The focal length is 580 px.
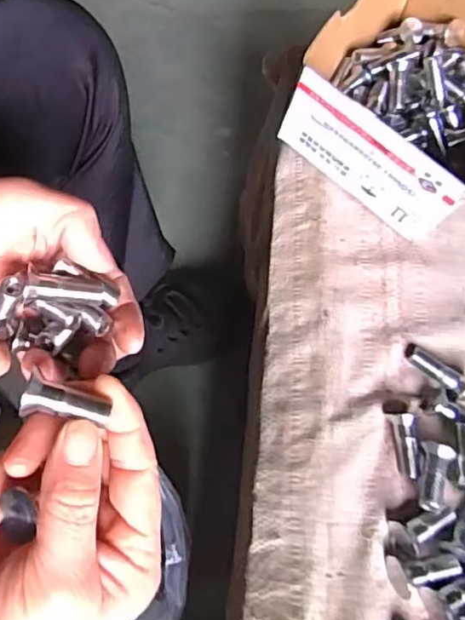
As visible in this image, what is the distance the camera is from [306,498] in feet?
1.242

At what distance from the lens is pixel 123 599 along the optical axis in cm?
23.0

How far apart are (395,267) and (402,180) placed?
6.5 centimetres

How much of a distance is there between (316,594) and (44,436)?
199 mm

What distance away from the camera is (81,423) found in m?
0.225

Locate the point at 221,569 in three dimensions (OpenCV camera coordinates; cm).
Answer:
(-2.0, 25.6, 66.4)

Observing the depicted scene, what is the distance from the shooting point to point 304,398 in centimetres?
40.2

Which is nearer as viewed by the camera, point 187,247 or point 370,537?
point 370,537

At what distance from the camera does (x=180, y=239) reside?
76.6 cm

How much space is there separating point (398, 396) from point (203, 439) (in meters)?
0.335

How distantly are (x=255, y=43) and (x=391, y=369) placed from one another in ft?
2.192

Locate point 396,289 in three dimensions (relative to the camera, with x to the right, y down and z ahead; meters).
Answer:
(0.107, -0.018, 0.432)

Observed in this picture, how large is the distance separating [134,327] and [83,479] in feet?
0.226

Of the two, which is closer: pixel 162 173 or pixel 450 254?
pixel 450 254

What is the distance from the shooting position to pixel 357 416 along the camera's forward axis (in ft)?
1.301

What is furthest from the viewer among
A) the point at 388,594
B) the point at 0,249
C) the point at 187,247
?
the point at 187,247

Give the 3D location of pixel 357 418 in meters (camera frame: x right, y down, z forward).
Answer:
(0.071, 0.061, 0.396)

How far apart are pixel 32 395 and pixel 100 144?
0.228 meters

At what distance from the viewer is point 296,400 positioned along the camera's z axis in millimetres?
403

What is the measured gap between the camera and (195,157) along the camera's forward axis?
80.7cm

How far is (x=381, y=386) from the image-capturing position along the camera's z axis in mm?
414

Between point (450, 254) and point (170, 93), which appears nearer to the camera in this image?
point (450, 254)

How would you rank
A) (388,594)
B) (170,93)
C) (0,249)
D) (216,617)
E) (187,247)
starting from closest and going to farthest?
(0,249)
(388,594)
(216,617)
(187,247)
(170,93)
